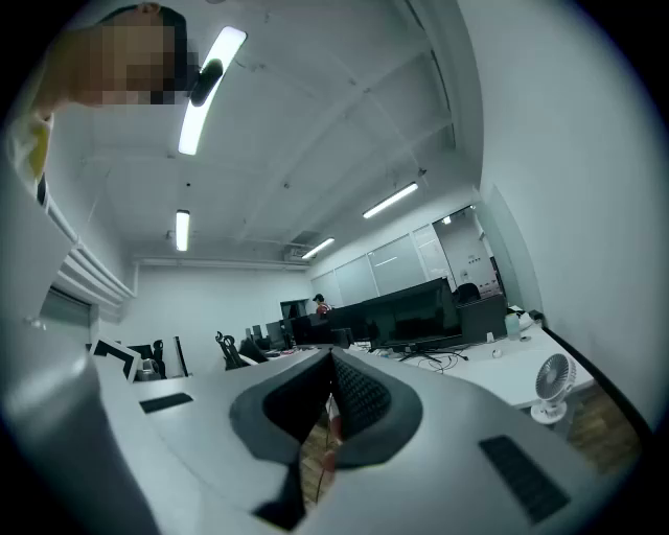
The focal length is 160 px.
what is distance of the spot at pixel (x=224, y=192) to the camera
2.279 m
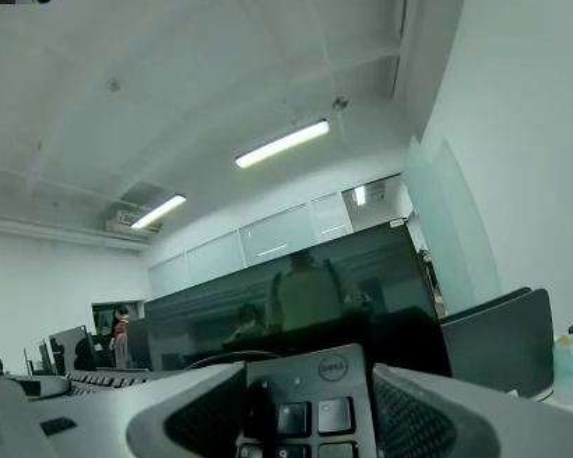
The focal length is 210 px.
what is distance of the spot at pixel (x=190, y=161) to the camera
3.476 m
